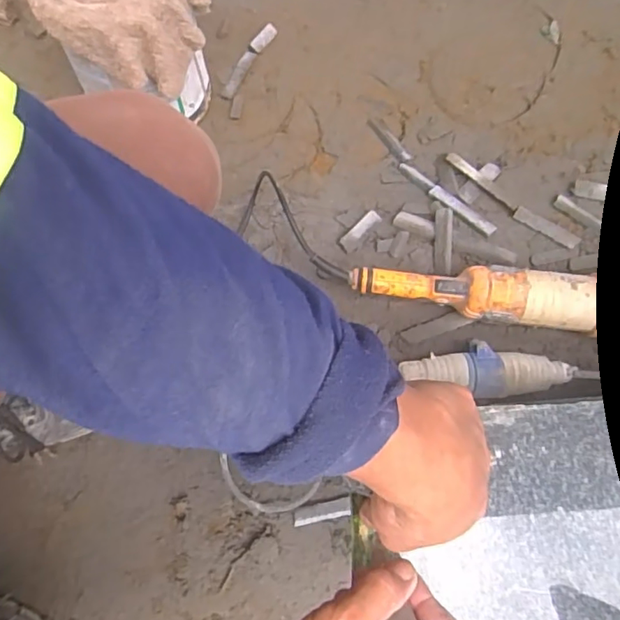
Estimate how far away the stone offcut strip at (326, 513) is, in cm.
60.4
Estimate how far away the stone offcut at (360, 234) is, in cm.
70.1
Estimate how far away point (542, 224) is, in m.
0.699
